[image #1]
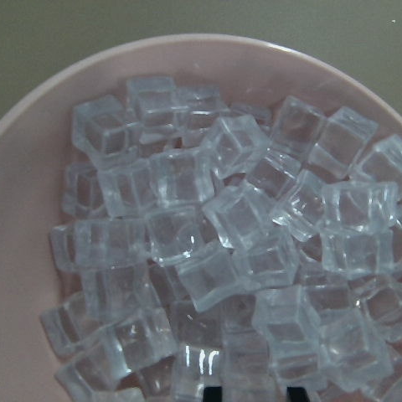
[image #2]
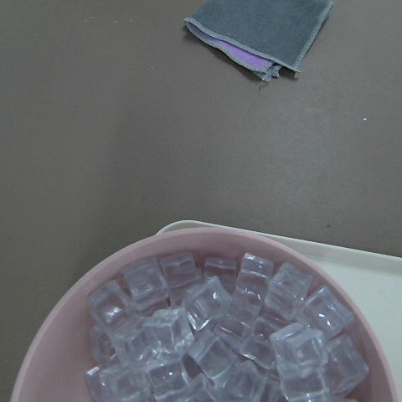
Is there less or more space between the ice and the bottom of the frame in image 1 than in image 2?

more

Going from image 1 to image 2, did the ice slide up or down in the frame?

down

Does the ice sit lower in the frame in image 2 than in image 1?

yes

